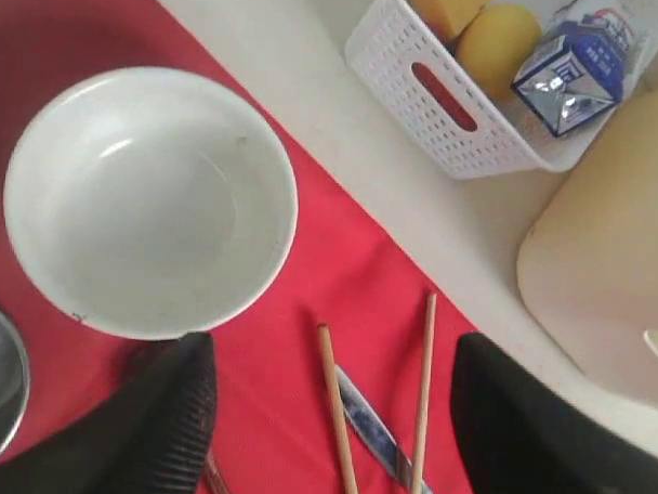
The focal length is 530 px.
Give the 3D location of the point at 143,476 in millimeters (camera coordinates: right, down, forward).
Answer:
(-27, 33, 79)

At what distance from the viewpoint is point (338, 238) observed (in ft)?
1.063

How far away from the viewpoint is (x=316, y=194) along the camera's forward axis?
321 millimetres

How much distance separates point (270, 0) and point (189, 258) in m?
0.170

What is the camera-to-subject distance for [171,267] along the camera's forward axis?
282mm

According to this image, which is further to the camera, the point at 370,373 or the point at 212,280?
the point at 370,373

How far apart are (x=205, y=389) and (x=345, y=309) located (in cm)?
21.7

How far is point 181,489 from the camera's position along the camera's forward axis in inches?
3.87

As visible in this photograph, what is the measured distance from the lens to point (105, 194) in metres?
0.273

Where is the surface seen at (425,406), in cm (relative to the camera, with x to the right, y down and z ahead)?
(5.9, 9.6, 32.9)

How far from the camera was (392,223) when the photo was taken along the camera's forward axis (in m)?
0.346

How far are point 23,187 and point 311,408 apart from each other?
18.9cm

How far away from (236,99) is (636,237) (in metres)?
0.221

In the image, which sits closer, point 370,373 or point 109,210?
point 109,210

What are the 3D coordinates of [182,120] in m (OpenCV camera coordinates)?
(-0.075, -0.065, 0.272)

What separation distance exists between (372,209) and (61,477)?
28.7 cm

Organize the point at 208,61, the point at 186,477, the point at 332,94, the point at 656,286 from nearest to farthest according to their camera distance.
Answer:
the point at 186,477, the point at 656,286, the point at 208,61, the point at 332,94

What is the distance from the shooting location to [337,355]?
0.320 metres

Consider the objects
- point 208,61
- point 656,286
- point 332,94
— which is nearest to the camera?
point 656,286

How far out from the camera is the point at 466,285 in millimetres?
363

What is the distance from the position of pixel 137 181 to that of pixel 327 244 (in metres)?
0.112

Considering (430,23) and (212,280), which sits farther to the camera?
(430,23)

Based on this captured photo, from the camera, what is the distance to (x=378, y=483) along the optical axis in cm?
32.5
